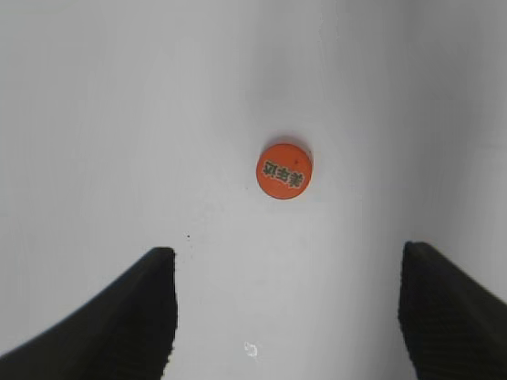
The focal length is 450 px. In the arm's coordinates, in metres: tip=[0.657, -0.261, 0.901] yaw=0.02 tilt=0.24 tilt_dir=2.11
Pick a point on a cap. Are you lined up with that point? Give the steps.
Cap: pixel (285, 171)
Where the gripper would land: (311, 186)
Offset right in the image: about -0.013 m
Offset up in the image: about 0.008 m
Image right, in the arm's axes = (cos(yaw), sin(yaw)) = (cos(0.02), sin(0.02)) = (1.000, 0.020)
Image up, in the arm's axes = (-sin(yaw), cos(yaw)) = (-0.020, 1.000)
Move = offset right * image right + offset up * image up = -0.013 * (1.000, 0.020) + 0.008 * (-0.020, 1.000) = (-0.013, 0.008) m
Goal = tip + move = (0.657, -0.261) + (-0.013, 0.008) = (0.644, -0.253) m
Length of the move = sqrt((-0.013)^2 + 0.008^2) = 0.015 m
Lined up (within 0.02 m)? 0.015 < 0.02, so yes
